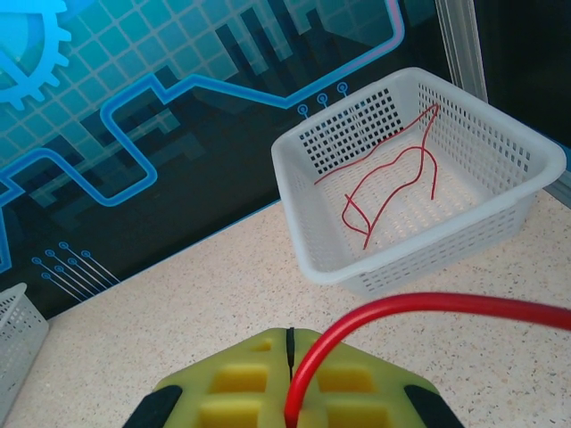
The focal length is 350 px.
Does the white basket located at (494, 160) fit in 0.1 m of space side to side?
No

